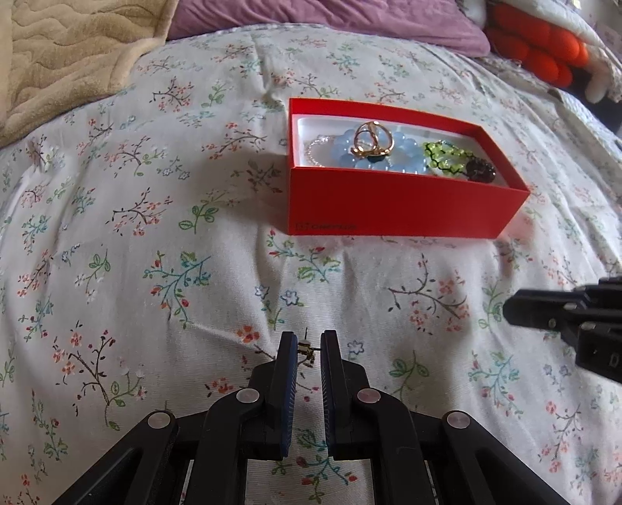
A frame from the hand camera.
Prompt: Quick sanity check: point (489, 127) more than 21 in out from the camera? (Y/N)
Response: N

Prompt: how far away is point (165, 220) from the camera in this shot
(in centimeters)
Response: 18.5 cm

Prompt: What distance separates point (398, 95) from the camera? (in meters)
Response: 0.323 m

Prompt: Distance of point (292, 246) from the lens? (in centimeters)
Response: 18.6 cm

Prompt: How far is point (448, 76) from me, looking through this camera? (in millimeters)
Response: 359 mm

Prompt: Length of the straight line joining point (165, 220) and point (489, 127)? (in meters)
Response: 0.412 m

